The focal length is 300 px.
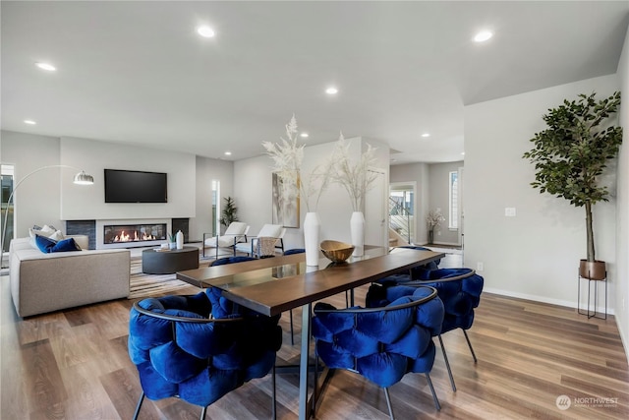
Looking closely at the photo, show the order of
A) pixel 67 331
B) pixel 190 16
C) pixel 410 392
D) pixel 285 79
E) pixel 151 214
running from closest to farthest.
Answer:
pixel 410 392
pixel 190 16
pixel 67 331
pixel 285 79
pixel 151 214

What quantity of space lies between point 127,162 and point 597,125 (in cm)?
860

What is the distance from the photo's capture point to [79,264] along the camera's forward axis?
3.37 meters

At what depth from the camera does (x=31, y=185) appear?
20.2ft

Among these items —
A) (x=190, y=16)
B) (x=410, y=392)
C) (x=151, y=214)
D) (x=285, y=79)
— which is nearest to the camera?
(x=410, y=392)

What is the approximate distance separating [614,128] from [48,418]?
16.4ft

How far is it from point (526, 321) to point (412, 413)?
212cm

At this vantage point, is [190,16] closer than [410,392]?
No

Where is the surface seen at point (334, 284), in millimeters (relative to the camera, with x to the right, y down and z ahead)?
(107, 395, 1571)

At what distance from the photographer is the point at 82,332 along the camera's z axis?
9.04 feet

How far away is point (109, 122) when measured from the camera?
5273mm

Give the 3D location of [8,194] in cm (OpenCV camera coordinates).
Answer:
(-624, -32, 605)

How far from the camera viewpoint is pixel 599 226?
10.8ft

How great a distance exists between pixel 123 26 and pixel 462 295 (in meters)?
3.34

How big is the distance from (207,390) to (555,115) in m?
4.10

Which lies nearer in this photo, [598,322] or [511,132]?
[598,322]

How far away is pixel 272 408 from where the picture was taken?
1.67m

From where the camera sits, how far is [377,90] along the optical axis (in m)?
3.80

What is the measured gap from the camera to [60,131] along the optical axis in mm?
5902

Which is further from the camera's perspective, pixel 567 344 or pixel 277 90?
pixel 277 90

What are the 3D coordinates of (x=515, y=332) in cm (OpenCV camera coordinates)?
(187, 114, 277)

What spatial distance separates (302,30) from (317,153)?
14.3 feet

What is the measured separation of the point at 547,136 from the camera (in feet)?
10.7
